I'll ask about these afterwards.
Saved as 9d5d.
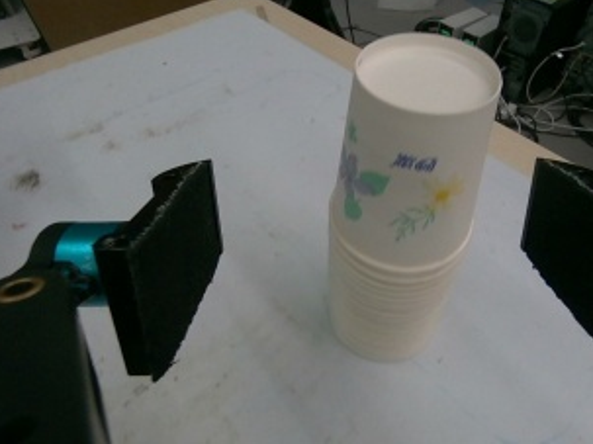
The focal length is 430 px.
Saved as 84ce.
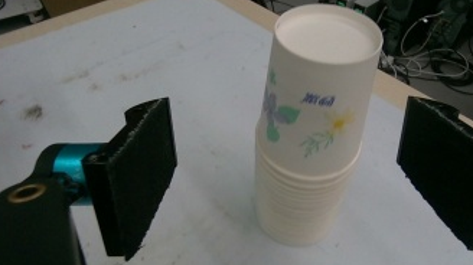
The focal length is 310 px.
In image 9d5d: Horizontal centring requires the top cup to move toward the left.
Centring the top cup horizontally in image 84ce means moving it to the left.
